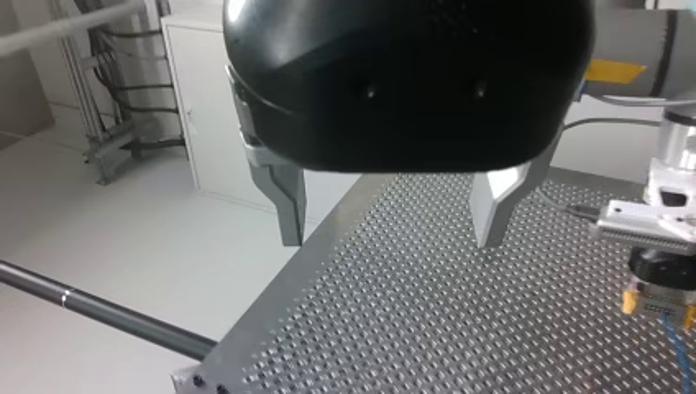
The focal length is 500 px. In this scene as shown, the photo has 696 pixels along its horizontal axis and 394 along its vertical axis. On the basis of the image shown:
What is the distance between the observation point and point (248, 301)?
1.624 m

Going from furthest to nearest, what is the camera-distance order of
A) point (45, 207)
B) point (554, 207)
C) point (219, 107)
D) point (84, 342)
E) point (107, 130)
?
1. point (107, 130)
2. point (45, 207)
3. point (219, 107)
4. point (84, 342)
5. point (554, 207)

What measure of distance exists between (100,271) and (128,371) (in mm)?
458

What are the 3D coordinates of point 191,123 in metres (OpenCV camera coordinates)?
(-0.631, -0.344, 1.942)

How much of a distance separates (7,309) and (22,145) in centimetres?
120.9

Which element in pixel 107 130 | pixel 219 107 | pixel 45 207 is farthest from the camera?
pixel 107 130

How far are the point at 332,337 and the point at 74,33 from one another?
82.19 inches

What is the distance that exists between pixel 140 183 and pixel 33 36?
2.252 feet

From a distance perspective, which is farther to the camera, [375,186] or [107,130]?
[107,130]

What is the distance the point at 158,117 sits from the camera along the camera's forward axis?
233.4 centimetres

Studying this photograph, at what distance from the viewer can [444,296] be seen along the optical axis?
66.2 cm

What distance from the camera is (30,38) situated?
6.059ft

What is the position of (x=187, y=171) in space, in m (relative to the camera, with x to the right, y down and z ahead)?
(-0.766, -0.190, 2.311)

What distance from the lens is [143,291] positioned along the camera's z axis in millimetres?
1669

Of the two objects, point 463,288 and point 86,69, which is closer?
point 463,288

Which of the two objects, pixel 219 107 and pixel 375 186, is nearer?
pixel 375 186

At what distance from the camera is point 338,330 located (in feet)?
2.002

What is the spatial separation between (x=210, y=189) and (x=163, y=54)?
2.031 feet

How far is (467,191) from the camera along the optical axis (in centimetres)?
88.1

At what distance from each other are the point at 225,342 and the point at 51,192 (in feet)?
6.456

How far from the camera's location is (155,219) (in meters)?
1.999

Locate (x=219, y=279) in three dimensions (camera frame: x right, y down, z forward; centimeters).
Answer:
(-46.0, 23.1, 170.9)

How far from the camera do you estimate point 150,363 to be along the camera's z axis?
147.5 cm
